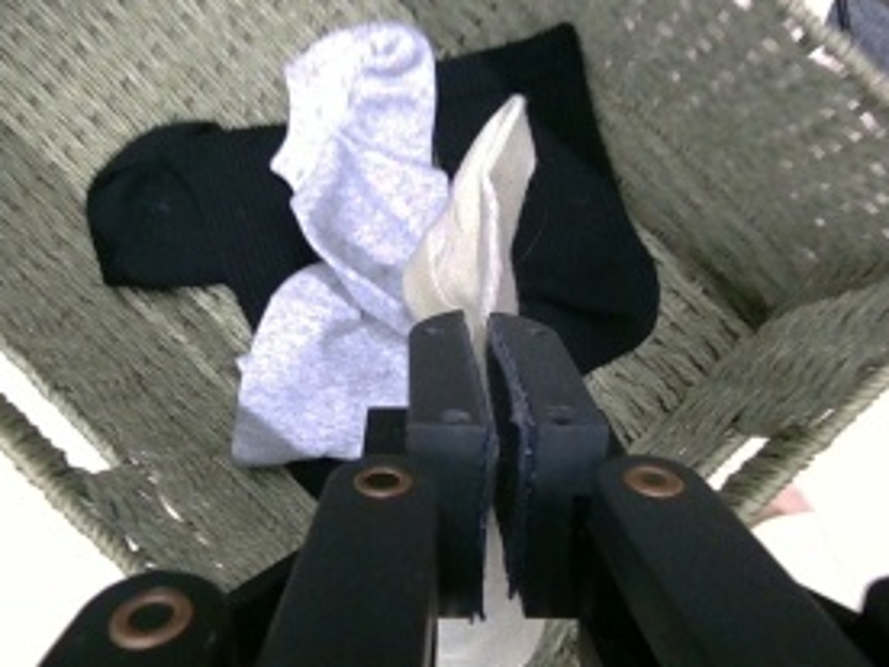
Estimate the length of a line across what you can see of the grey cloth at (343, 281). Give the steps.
Actual size ~ 18.5 cm
Opposite edges: (315, 454), (385, 25)
Apparent size = sqrt((385 - 315)**2 + (454 - 25)**2) = 435 px
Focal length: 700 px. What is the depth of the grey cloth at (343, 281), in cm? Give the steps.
Depth = focal length * actual size / apparent size = 700 * 18.5 / 435 = 29.8 cm
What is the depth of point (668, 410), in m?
0.312
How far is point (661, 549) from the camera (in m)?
0.062
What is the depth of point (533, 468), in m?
0.079
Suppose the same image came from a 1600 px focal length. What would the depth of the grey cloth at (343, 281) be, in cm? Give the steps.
Depth = focal length * actual size / apparent size = 1600 * 18.5 / 435 = 68.0 cm
